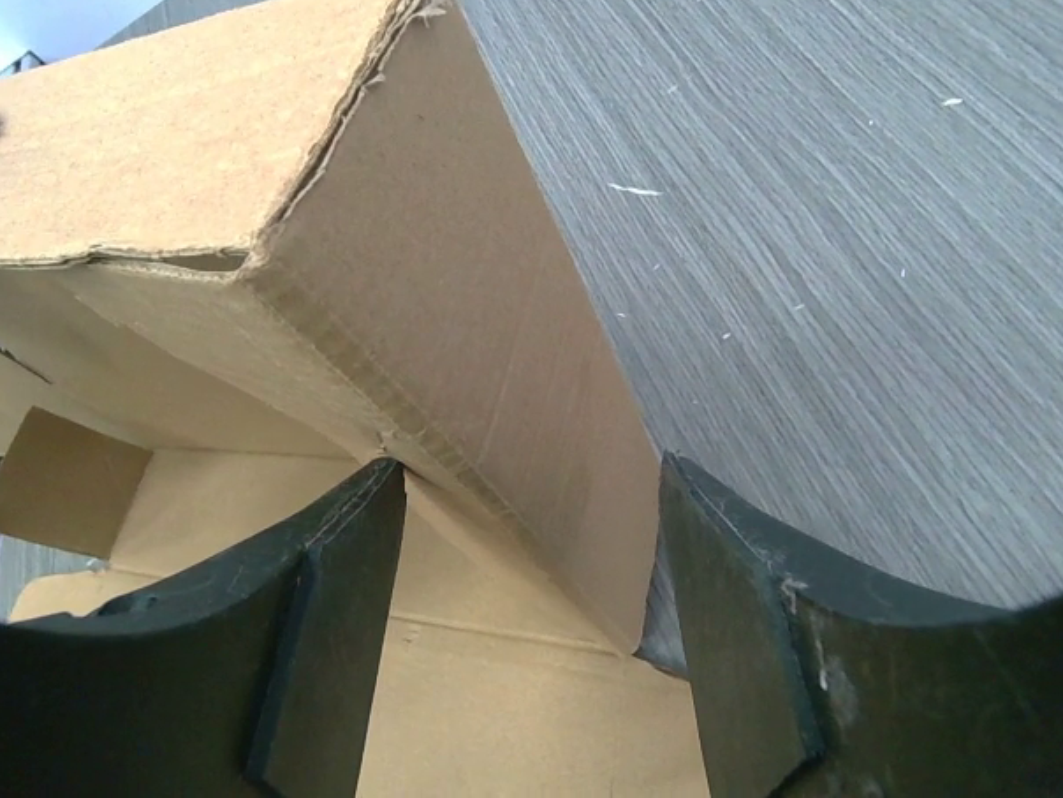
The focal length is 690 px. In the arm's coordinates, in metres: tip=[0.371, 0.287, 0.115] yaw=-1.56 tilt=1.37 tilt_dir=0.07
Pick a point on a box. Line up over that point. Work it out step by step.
Box: pixel (257, 282)
Going straight down, the gripper lands at: (526, 465)
Gap right in the image ≈ -0.004 m
Gap up in the image ≈ -0.008 m (as if seen from straight overhead; perspective puts the point's pixel above the landing spot)
Image right, in the arm's axes = (cos(yaw), sin(yaw)) = (cos(-1.56), sin(-1.56)) = (0.011, -1.000)
Image up, in the arm's axes = (-sin(yaw), cos(yaw)) = (1.000, 0.011)
Move = gap right × image right + gap up × image up = -0.004 × (0.011, -1.000) + (-0.008) × (1.000, 0.011) = (-0.008, 0.004) m
New position = tip + move = (0.371, 0.287) + (-0.008, 0.004) = (0.363, 0.291) m
Distance to move = √((-0.008)² + 0.004²) = 0.009 m
Lined up to begin with (within 0.02 m)? 0.009 < 0.02, so yes
